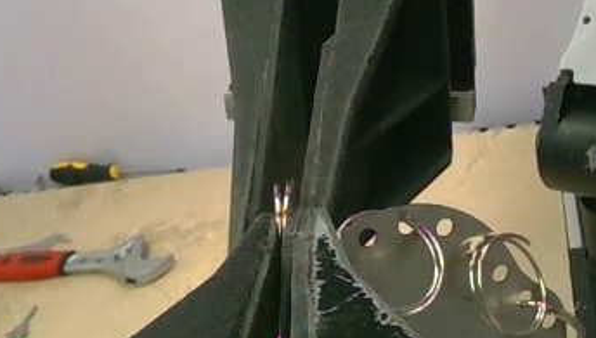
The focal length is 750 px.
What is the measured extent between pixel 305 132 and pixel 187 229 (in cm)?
59.4

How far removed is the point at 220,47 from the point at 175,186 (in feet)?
0.54

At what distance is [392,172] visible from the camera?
0.20 meters

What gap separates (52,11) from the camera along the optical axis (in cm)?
87.3

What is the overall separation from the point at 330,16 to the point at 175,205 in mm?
647

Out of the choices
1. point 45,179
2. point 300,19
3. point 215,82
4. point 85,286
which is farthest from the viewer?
point 45,179

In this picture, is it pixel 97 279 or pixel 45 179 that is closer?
pixel 97 279

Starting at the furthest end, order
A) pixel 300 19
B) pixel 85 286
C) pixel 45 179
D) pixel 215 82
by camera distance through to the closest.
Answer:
1. pixel 45 179
2. pixel 215 82
3. pixel 85 286
4. pixel 300 19

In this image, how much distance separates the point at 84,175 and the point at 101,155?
3.4 cm

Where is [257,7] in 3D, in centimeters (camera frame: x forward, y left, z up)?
(18.2, 1.0, 4.0)

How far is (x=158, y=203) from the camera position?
834 millimetres

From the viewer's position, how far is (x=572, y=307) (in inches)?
20.58

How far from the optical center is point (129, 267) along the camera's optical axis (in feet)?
2.34

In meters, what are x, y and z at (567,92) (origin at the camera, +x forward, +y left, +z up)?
(0.453, -0.168, 0.048)

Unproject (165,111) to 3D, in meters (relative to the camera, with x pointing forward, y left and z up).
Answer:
(0.911, 0.160, 0.071)

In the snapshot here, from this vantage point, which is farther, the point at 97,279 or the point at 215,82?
the point at 215,82

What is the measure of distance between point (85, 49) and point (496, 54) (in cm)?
47.9

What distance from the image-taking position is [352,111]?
166 millimetres

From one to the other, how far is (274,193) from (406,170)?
0.05 m

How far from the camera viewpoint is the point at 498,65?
77.5cm

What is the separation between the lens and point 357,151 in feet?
0.56

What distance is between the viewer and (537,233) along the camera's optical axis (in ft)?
1.97
